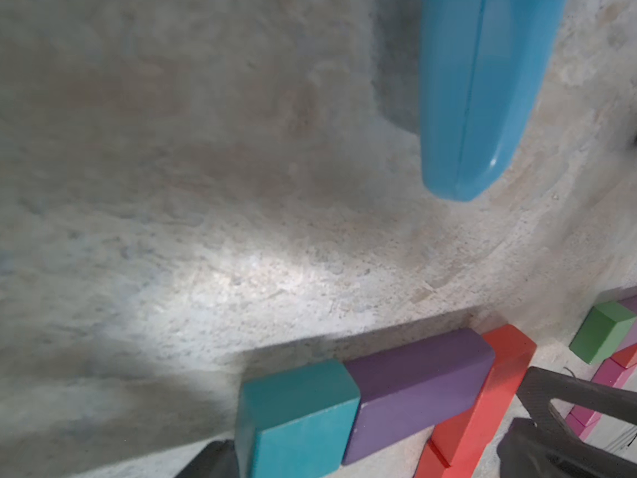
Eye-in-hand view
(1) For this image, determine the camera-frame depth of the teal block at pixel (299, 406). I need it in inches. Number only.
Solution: 3.6
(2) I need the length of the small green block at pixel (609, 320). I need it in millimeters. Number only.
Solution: 37
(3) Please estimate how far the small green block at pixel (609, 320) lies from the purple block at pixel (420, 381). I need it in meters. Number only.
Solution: 0.150
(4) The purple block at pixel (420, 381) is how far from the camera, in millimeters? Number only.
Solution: 114
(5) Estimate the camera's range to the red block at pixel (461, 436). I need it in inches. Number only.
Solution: 6.2
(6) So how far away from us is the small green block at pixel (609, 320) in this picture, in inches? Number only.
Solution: 8.1
